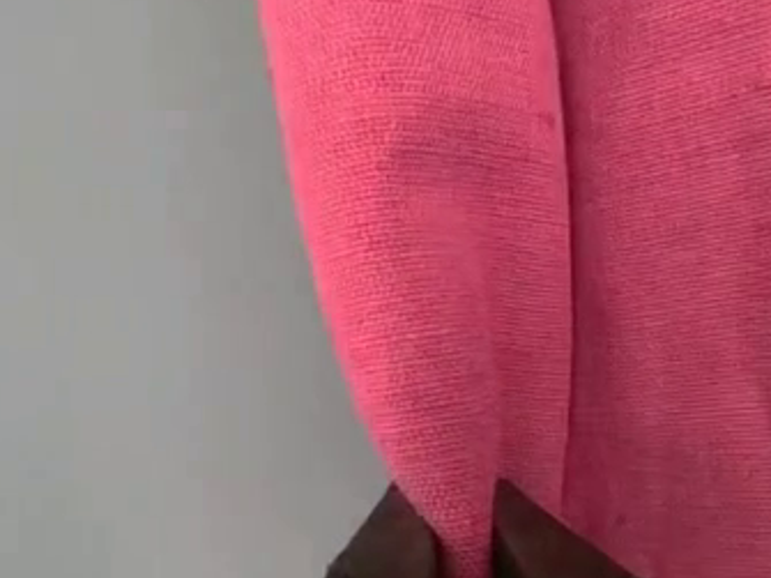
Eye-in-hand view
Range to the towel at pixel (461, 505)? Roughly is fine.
I'd estimate 4 inches.
